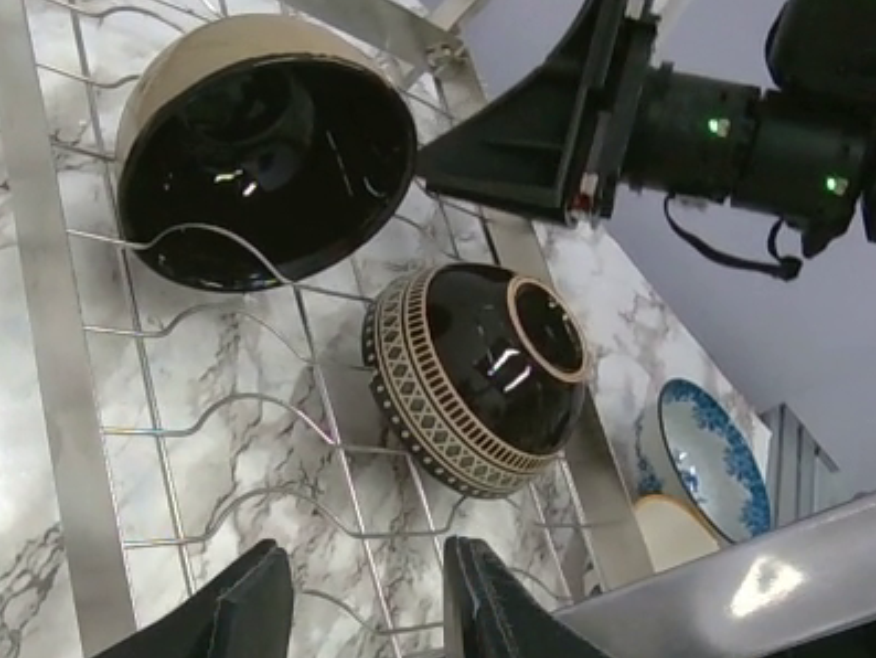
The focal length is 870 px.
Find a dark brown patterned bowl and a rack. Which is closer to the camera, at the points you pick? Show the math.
Dark brown patterned bowl: at (477, 376), depth ~ 35.2 cm
Rack: at (841, 570), depth ~ 13.1 cm
Compare the depths: 13.1 < 35.2
Closer: rack
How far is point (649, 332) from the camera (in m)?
0.709
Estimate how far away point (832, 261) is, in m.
0.729
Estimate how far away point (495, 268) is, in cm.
38.2
